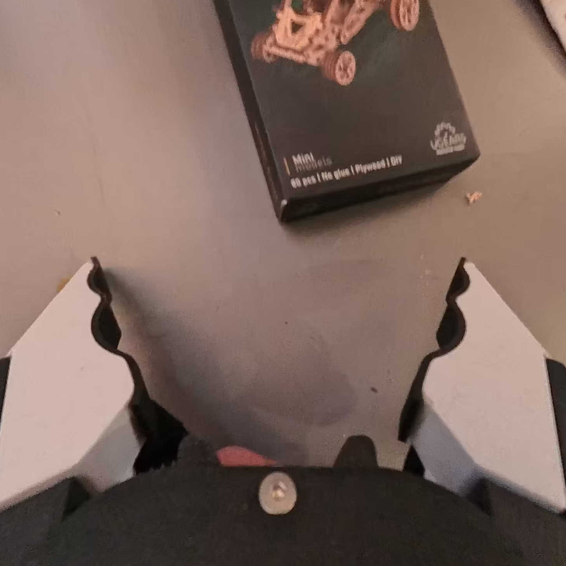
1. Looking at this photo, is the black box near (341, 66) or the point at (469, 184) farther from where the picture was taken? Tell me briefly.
That would be the point at (469, 184).
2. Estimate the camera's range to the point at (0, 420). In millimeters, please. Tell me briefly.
Around 63 millimetres.
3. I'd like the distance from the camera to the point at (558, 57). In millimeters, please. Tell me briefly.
I'd say 177 millimetres.
